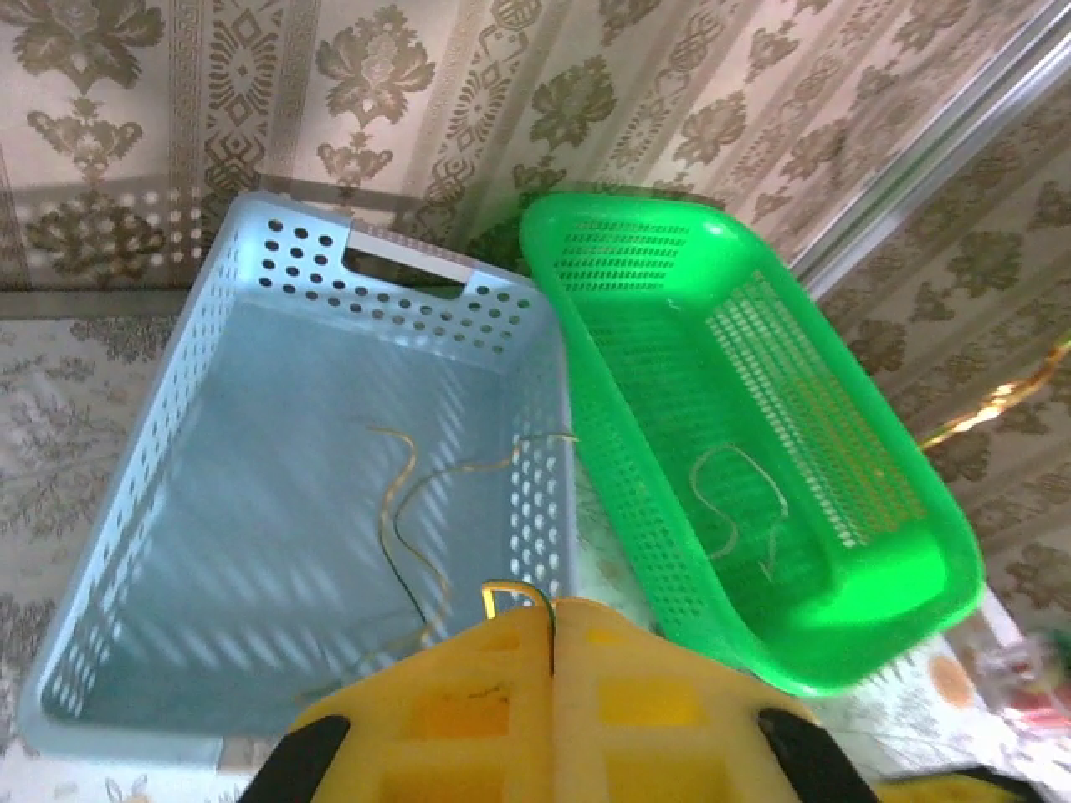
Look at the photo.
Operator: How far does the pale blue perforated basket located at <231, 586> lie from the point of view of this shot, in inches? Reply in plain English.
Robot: The camera is 13in from the pale blue perforated basket located at <231, 586>.
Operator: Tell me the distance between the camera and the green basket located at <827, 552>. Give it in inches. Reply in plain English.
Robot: Close to 21in.
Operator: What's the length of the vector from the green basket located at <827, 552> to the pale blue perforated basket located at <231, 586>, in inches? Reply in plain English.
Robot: Best guess: 17in.
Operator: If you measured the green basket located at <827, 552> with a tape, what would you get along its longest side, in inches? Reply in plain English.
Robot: Approximately 15in.
